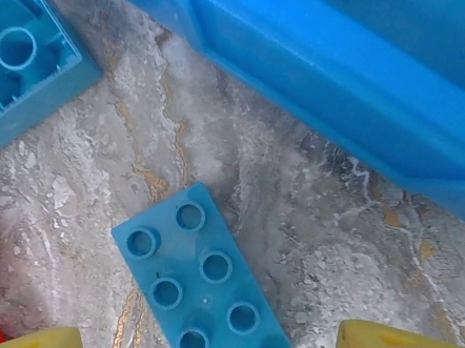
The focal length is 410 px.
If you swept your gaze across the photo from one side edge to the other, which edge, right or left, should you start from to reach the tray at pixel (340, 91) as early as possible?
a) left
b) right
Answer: b)
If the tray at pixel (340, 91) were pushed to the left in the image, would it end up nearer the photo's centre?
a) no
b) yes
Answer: b)
